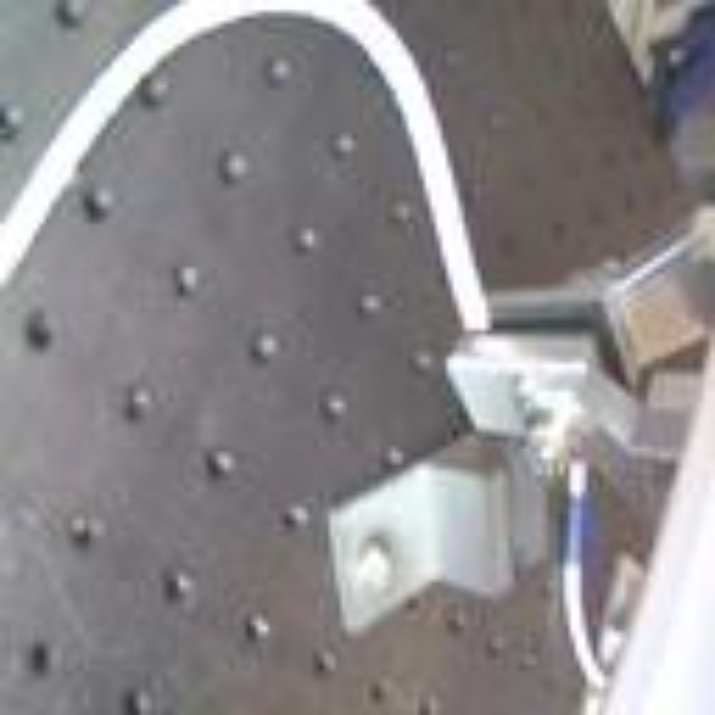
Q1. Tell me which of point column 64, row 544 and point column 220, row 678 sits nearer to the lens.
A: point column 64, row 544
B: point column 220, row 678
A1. A

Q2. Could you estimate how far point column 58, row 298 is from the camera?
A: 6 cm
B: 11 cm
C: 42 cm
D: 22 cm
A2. B

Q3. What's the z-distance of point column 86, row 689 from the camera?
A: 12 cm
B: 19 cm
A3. A

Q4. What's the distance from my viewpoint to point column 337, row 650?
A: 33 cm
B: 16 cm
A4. B

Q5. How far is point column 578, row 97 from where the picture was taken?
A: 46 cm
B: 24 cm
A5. B

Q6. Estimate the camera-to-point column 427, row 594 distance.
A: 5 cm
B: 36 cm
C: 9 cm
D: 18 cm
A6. D

